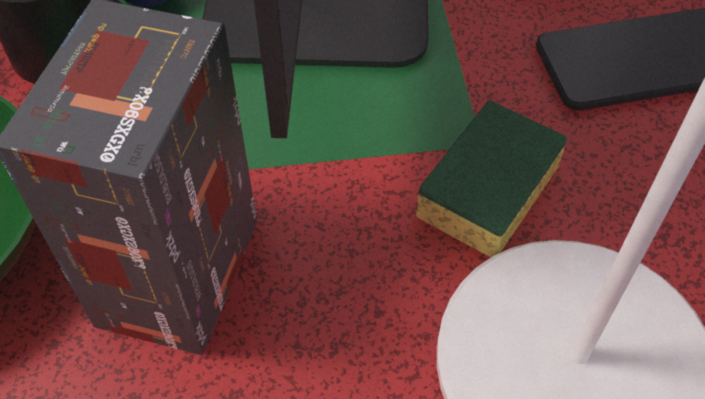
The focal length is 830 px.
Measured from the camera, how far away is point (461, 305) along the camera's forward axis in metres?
0.477

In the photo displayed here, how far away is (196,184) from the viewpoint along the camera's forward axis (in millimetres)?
402

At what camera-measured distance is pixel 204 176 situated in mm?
410

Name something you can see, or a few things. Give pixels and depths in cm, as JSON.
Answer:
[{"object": "sponge", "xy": [490, 178], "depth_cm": 50.9}, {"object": "box", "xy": [138, 170], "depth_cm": 34.0}]

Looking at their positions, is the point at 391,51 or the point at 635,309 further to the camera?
the point at 391,51

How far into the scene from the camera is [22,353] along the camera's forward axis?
0.475 meters

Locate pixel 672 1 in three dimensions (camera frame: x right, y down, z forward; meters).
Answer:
(0.250, -0.155, 0.649)

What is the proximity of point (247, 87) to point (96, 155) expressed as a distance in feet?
0.854

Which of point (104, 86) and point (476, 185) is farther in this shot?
point (476, 185)

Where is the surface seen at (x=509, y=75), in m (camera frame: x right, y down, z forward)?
(0.114, -0.090, 0.603)

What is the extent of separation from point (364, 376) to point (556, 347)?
0.108 metres

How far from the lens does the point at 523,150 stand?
522 mm

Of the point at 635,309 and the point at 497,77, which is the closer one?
the point at 635,309

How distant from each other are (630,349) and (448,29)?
283 millimetres

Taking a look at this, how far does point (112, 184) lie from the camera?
0.347m

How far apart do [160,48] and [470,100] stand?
269 mm

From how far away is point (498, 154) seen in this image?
520mm

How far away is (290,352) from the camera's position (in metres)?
0.476
